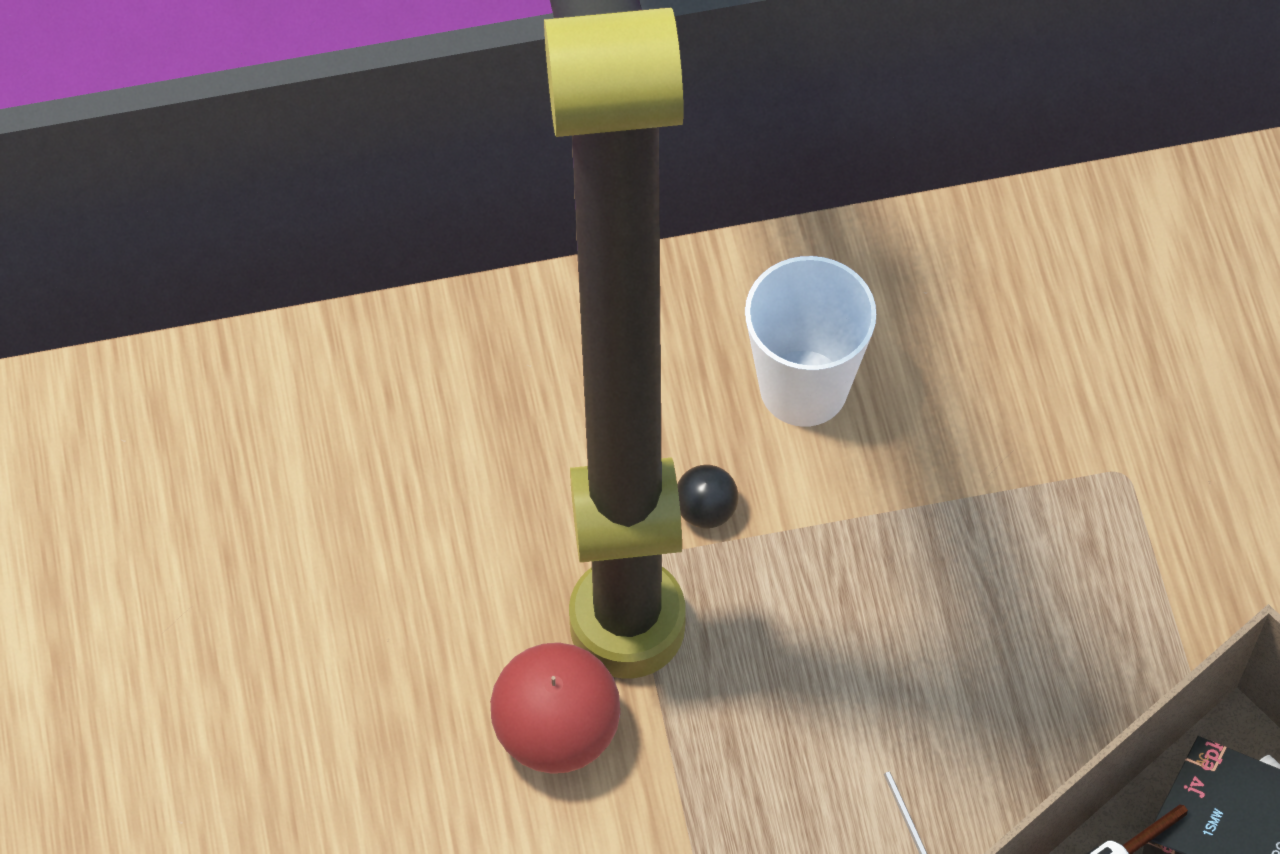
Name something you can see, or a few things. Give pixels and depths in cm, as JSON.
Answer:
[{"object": "cup", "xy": [808, 331], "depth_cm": 211.9}]

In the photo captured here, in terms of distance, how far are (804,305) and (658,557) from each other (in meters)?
0.25

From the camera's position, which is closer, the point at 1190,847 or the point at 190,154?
the point at 1190,847

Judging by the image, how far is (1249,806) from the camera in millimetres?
1902

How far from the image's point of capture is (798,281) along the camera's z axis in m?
2.07

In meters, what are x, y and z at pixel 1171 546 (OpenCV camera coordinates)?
(0.356, 0.080, 2.071)

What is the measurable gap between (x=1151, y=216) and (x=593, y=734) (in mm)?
575

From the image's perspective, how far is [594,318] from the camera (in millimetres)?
1679

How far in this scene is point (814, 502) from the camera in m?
2.09

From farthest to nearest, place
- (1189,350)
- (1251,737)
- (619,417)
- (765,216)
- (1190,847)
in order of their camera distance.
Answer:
(765,216), (1189,350), (1251,737), (1190,847), (619,417)

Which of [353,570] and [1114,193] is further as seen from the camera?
[1114,193]

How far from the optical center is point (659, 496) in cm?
186.1

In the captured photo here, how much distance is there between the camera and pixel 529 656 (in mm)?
1961

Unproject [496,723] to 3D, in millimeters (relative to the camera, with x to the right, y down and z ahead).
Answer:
(-91, 188, 1960)

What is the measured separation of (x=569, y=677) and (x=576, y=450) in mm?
214

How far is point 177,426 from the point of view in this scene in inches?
83.29

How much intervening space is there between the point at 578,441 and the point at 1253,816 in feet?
1.71

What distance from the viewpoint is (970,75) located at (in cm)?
227.7
